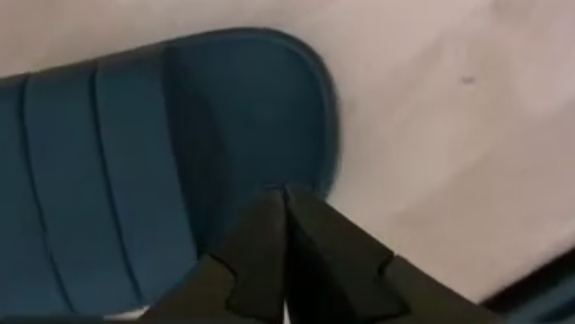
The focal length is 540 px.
<question>Range to the point at (412,116)?</question>
<answer>About 21.9 cm.</answer>
<question>What's nearer the camera in this picture, the point at (345,293) or the point at (82,24)?</question>
<answer>The point at (345,293).</answer>
<question>Which one is farther, camera-wise: the point at (82,35) or the point at (211,278)?</question>
<answer>The point at (82,35).</answer>
<question>i need the depth for the point at (259,119)</question>
<answer>About 18.7 cm.</answer>
<question>Depth estimate for the point at (269,19), please.</question>
<answer>About 20.9 cm.</answer>
